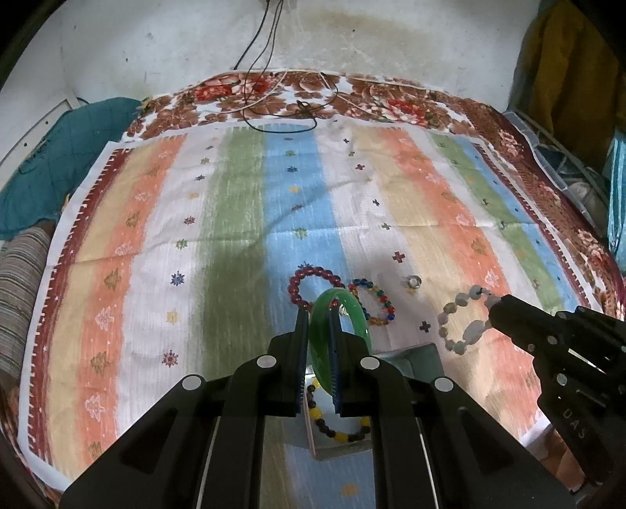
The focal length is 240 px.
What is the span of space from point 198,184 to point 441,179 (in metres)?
0.545

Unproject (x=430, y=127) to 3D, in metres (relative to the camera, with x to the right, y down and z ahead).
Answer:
(0.396, -0.457, 0.680)

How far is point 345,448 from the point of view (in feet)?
0.619

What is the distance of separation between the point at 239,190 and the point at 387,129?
1.589 feet

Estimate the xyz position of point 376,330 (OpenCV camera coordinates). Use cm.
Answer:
(7.6, 9.2, 29.1)

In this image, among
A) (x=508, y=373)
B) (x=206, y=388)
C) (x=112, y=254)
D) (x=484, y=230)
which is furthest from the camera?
(x=484, y=230)

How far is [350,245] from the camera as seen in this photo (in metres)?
0.362

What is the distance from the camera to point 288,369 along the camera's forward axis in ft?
0.256

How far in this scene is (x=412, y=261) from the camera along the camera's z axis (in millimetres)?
354

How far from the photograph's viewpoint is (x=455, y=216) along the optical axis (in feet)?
1.412

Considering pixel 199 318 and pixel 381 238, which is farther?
pixel 381 238

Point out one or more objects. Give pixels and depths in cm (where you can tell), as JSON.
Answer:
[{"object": "green bangle", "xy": [354, 309]}, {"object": "red bead bracelet", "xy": [313, 286]}, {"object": "pale bracelet", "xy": [460, 325]}, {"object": "teal cloth", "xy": [71, 157]}, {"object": "multicolour bead bracelet", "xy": [376, 302]}, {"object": "small open box", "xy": [415, 352], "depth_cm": 23.5}]

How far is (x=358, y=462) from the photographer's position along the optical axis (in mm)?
191

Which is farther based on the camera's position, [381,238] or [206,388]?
[381,238]

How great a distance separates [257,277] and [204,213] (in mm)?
161

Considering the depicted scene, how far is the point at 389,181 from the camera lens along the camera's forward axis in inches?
18.30

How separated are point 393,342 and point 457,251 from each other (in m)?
0.214

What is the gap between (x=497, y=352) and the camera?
272 millimetres
